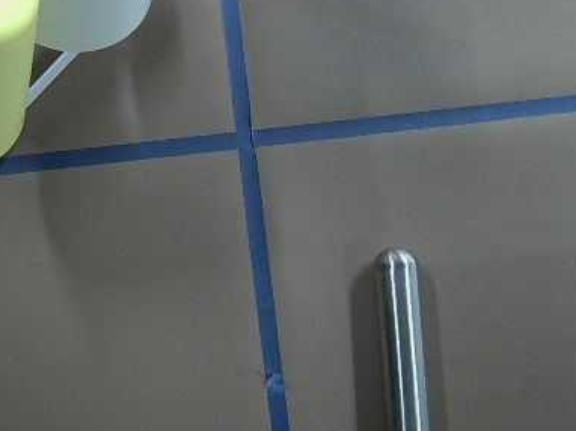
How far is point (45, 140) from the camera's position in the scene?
1.234 feet

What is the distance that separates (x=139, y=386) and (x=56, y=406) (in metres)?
0.046

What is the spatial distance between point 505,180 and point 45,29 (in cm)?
26.2

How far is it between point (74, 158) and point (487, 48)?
24.2 centimetres

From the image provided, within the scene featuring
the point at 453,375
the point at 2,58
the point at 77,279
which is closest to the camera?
the point at 2,58

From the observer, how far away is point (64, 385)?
0.368 metres

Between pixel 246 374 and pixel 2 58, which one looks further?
pixel 246 374

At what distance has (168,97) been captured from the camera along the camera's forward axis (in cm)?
38.7

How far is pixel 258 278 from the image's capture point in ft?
1.269

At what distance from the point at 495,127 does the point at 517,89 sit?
2.6 centimetres

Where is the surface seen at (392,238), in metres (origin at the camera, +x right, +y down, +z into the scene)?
(0.058, 0.013, 0.399)

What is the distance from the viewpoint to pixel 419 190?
403 mm

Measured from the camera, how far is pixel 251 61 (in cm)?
39.5

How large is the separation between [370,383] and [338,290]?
0.054m

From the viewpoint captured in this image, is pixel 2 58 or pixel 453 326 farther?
pixel 453 326

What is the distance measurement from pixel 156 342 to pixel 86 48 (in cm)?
16.3

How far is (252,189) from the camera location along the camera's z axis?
39.0cm

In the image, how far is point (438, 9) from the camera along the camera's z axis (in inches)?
16.23

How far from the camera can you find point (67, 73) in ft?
1.248

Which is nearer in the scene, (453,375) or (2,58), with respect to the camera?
(2,58)

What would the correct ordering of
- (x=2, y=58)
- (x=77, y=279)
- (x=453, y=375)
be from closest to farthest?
(x=2, y=58), (x=77, y=279), (x=453, y=375)

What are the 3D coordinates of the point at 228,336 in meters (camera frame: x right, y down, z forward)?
(-0.033, 0.067, 0.382)

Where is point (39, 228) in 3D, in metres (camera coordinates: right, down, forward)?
(-0.135, 0.007, 0.372)
